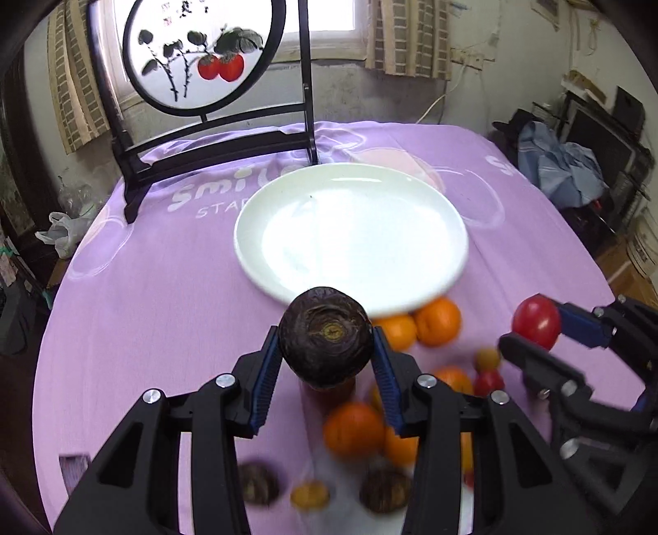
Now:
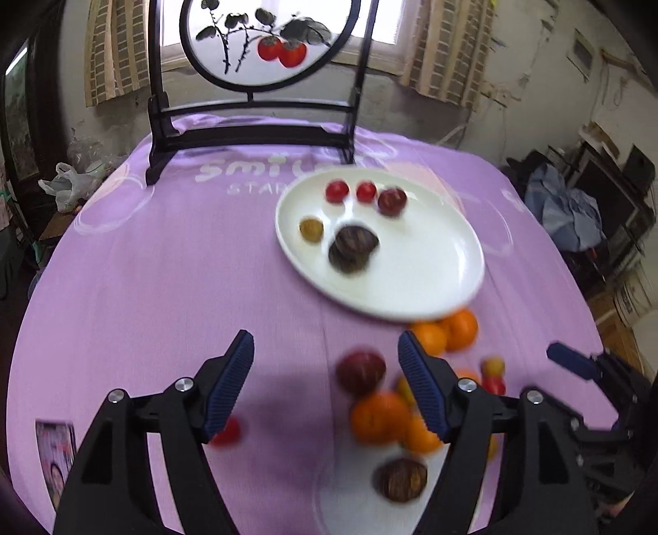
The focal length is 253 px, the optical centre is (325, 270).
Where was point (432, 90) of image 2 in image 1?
[398, 67]
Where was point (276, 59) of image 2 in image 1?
[217, 75]
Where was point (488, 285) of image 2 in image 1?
[478, 264]
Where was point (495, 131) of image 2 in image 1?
[475, 97]
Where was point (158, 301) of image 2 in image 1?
[143, 334]
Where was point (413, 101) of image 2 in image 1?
[384, 82]
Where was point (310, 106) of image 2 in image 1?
[263, 113]
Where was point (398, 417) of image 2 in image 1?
[367, 429]
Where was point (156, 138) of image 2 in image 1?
[127, 176]
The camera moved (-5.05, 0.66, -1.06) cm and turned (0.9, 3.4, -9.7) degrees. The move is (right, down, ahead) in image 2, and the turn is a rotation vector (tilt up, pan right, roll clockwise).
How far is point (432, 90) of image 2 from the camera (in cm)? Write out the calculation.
Same point in image 1: (398, 67)
Lens distortion: too large to triangulate
Depth by eye: about 62.9 cm
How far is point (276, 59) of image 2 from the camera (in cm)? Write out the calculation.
Same point in image 1: (217, 75)
Lens distortion: too large to triangulate
Depth by eye: about 26.6 cm
